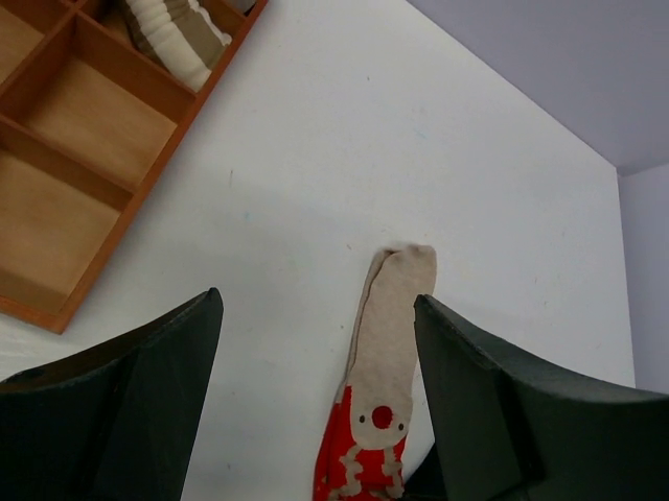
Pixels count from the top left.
Of the pair pixel 38,162 and pixel 297,389, the one farther out is pixel 297,389.
Pixel 323,36 has a depth from the camera of forty-two centimetres.
Looking through the camera, pixel 158,85 is about twenty-eight centimetres away.
Pixel 297,389 and pixel 461,383 are twenty-six centimetres apart.
From pixel 38,162 to pixel 247,204 it is fourteen centimetres.
Pixel 247,204 is at a depth of thirty-four centimetres.
